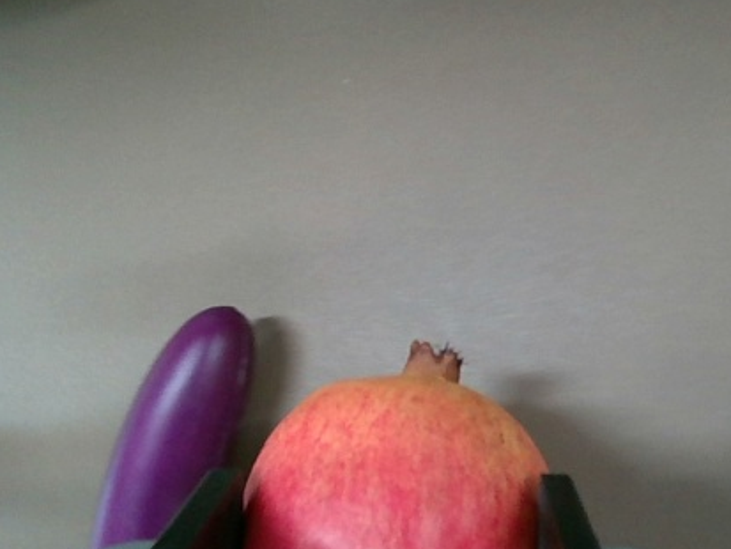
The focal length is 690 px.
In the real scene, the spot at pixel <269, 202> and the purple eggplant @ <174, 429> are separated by 4 in, point to point.
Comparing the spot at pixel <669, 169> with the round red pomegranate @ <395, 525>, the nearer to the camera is the round red pomegranate @ <395, 525>.
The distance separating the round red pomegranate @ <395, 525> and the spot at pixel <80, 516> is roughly 8 in.
